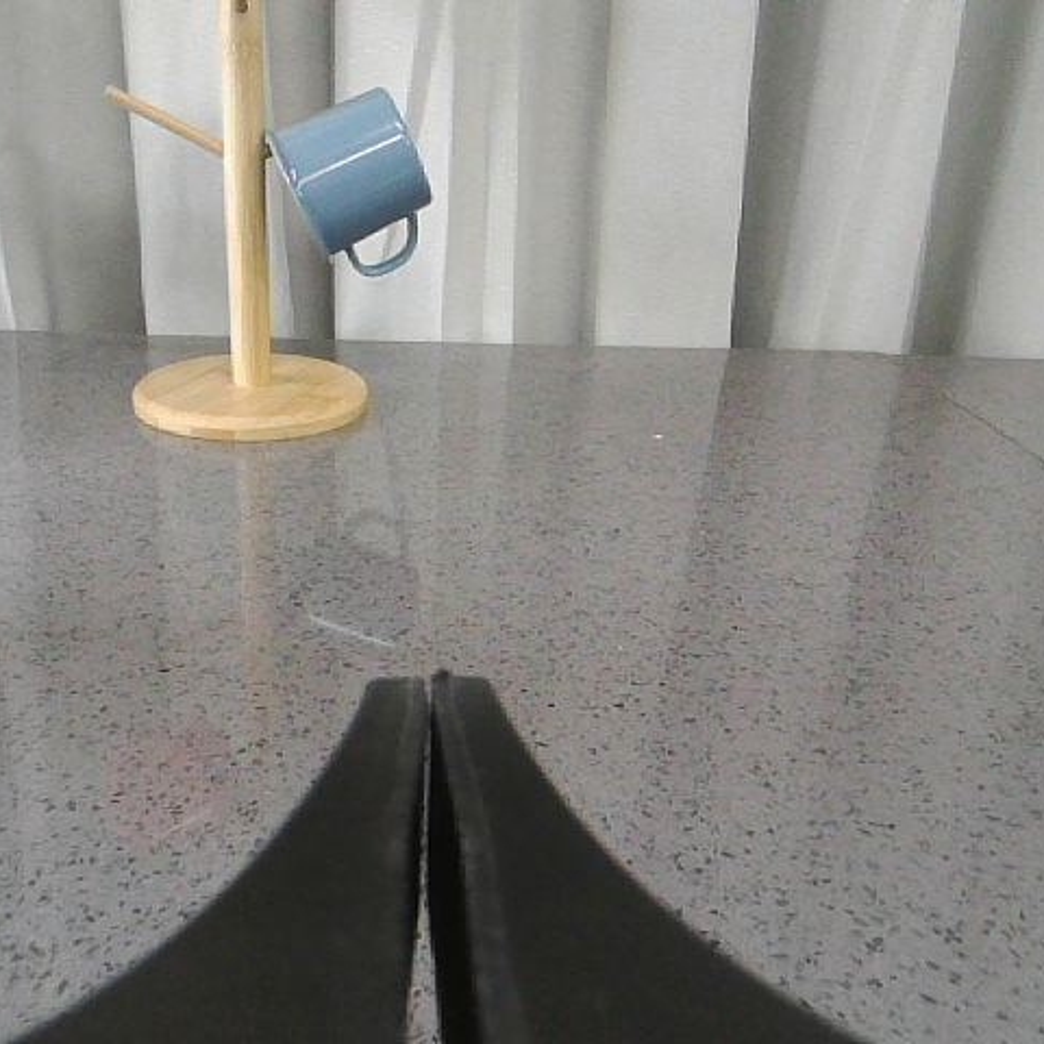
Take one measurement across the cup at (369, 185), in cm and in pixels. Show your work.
True size ≈ 6.8 cm
Edges: (304, 212), (421, 164)
Size in the image = √((421 − 304)² + (212 − 164)²) = 126 px
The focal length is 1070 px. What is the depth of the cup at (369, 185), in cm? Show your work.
Distance = focal length × true size / size in the image = 1070 × 6.8 / 126 = 57.7 cm
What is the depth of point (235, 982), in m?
0.062
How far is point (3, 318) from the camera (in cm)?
75.8
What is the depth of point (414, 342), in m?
0.762
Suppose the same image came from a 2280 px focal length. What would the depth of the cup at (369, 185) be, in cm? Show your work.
Distance = focal length × true size / size in the image = 2280 × 6.8 / 126 = 123.0 cm
